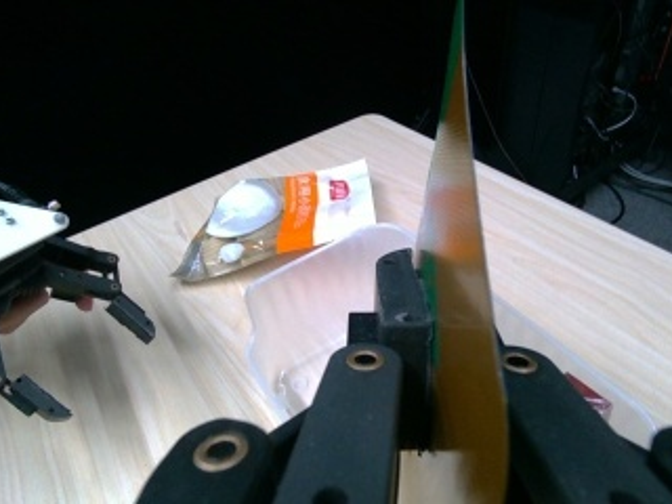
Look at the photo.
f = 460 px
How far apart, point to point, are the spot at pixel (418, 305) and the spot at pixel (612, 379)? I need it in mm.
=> roughly 315 mm
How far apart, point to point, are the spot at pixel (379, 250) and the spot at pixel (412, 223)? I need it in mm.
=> roughly 144 mm
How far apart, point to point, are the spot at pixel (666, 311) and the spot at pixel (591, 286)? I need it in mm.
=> roughly 60 mm
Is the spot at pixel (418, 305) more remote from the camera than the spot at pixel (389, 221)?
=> nope
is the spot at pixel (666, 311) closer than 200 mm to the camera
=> nope
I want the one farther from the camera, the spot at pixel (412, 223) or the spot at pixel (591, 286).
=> the spot at pixel (412, 223)
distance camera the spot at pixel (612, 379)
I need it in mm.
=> roughly 324 mm
